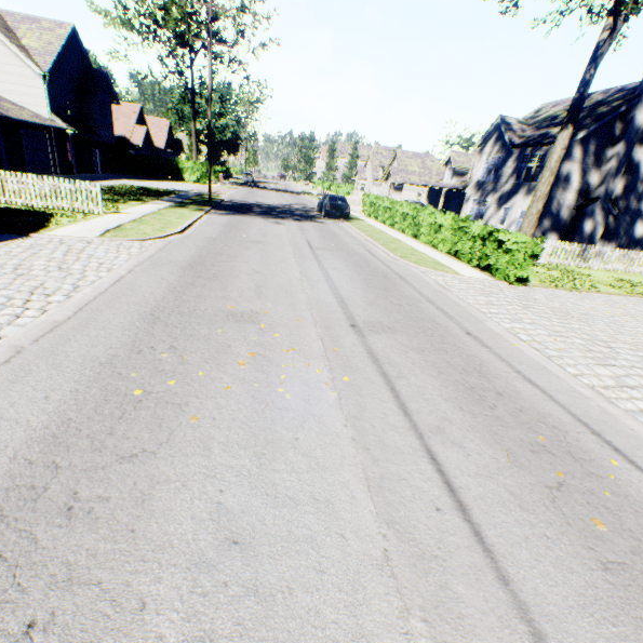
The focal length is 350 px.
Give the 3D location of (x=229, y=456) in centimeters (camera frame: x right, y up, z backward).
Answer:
(-96, -141, -356)

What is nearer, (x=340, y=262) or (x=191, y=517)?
(x=191, y=517)

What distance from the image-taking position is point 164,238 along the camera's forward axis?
40.8 feet

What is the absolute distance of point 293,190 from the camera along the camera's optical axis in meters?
57.4

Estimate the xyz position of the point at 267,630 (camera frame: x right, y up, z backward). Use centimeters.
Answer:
(-36, -205, -224)

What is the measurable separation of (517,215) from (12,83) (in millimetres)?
39018

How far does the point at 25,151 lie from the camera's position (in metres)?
24.3

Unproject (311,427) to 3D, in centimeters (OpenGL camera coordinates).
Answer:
(-12, -129, -417)

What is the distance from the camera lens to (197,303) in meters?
7.29

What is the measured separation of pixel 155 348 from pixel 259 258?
6776 millimetres

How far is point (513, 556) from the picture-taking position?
9.83ft

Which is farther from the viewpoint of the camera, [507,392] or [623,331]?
[623,331]

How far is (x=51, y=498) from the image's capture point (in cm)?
285

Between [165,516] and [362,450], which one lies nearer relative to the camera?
[165,516]

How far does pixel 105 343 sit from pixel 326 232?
1532 centimetres

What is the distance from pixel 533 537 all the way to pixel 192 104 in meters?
46.6

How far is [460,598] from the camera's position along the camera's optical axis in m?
2.61

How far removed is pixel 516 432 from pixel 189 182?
44.6m

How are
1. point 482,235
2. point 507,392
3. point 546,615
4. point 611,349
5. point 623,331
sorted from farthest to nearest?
point 482,235, point 623,331, point 611,349, point 507,392, point 546,615

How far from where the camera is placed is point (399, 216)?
23.6 meters

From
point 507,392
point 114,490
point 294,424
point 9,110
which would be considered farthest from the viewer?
point 9,110

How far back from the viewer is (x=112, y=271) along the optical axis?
832cm

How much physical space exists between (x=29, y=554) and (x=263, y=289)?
682 centimetres
